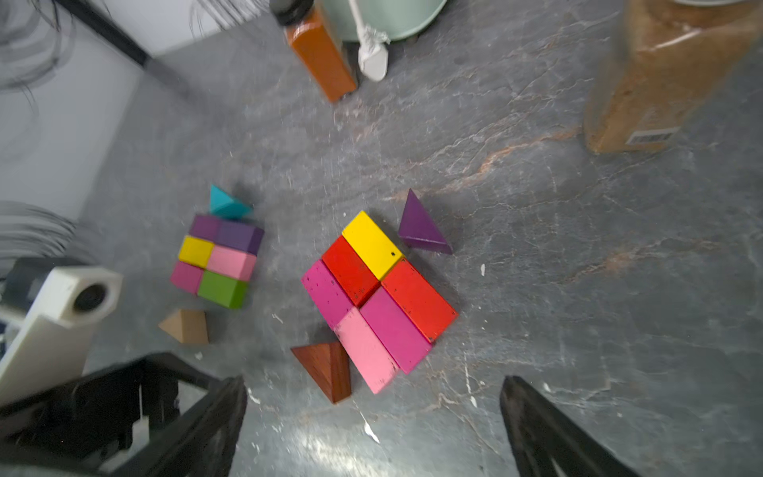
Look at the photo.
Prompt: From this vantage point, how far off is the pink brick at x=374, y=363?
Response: 21.3 centimetres

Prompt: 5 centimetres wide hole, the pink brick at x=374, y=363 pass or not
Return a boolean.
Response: true

